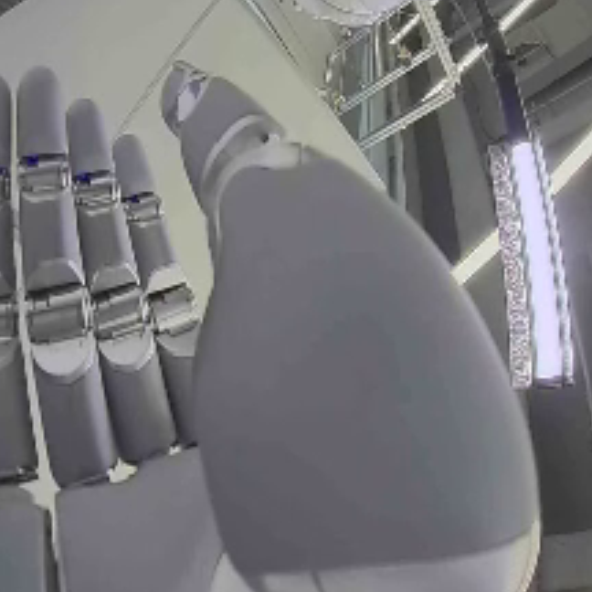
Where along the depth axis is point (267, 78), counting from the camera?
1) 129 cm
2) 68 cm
1)
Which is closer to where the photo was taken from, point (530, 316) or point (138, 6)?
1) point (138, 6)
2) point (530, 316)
2)
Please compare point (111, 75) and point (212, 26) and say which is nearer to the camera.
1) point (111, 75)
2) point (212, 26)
1)
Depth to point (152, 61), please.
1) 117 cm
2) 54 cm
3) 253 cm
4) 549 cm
1)
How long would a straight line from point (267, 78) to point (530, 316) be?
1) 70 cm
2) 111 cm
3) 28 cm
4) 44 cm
2)
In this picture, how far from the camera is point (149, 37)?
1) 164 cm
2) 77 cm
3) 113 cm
3)
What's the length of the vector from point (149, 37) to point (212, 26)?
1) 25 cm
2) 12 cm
1)
